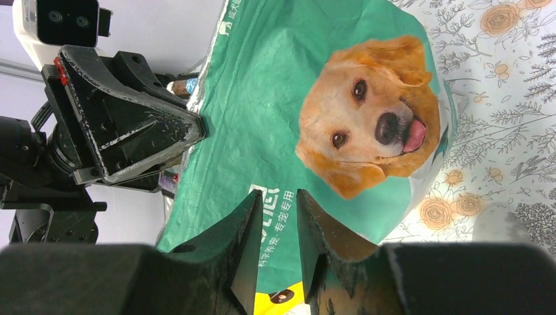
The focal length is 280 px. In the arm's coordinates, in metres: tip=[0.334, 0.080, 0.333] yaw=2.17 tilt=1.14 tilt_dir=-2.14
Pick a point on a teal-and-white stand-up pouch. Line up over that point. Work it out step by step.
Teal-and-white stand-up pouch: pixel (278, 37)
Going straight down, the gripper lands at: (348, 194)
Offset right in the image ≈ 0.001 m
Offset up in the image ≈ 0.088 m
Image right, in the arm's axes = (cos(yaw), sin(yaw)) = (cos(2.17), sin(2.17)) = (-0.564, 0.826)
Image up, in the arm's axes = (-sin(yaw), cos(yaw)) = (-0.826, -0.564)
Move = offset right × image right + offset up × image up = 0.001 × (-0.564, 0.826) + 0.088 × (-0.826, -0.564) = (-0.073, -0.049) m
Goal = tip + move = (0.334, 0.080) + (-0.073, -0.049) = (0.261, 0.031) m
Distance to move = √((-0.073)² + (-0.049)²) = 0.088 m
Lined up already (within 0.02 m)? 0.088 ≥ 0.02, so no
